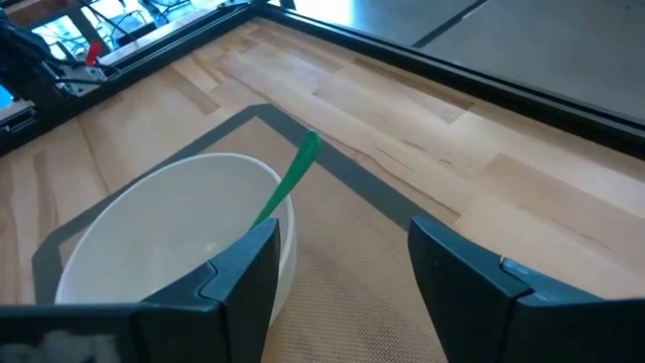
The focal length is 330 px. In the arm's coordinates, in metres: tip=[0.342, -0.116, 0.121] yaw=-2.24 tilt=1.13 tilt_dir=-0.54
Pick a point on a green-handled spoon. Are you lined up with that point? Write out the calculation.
Green-handled spoon: pixel (309, 146)
Going straight down, the gripper lands at: (393, 347)
Gap right in the picture: about -0.024 m
Gap up in the picture: about 0.078 m
Picture right, in the arm's axes = (cos(yaw), sin(yaw)) = (cos(-2.24), sin(-2.24)) = (-0.620, -0.784)
Picture up, in the arm's axes = (-sin(yaw), cos(yaw)) = (0.784, -0.620)
Move = gap right * picture right + gap up * picture up = -0.024 * (-0.620, -0.784) + 0.078 * (0.784, -0.620) = (0.076, -0.030) m
New position = tip + move = (0.342, -0.116) + (0.076, -0.030) = (0.418, -0.146) m
Length of the move = sqrt(0.076^2 + (-0.030)^2) = 0.082 m
Lined up (within 0.02 m)? 0.082 >= 0.02, so no
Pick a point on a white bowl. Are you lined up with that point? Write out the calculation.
White bowl: pixel (186, 211)
Going straight down, the gripper lands at: (393, 347)
Gap right in the picture: about -0.139 m
Gap up in the picture: about 0.092 m
Picture right, in the arm's axes = (cos(yaw), sin(yaw)) = (cos(-2.24), sin(-2.24)) = (-0.620, -0.784)
Picture up, in the arm's axes = (-sin(yaw), cos(yaw)) = (0.784, -0.620)
Move = gap right * picture right + gap up * picture up = -0.139 * (-0.620, -0.784) + 0.092 * (0.784, -0.620) = (0.158, 0.052) m
New position = tip + move = (0.342, -0.116) + (0.158, 0.052) = (0.500, -0.064) m
Length of the move = sqrt(0.158^2 + 0.052^2) = 0.166 m
Lined up (within 0.02 m)? 0.166 >= 0.02, so no
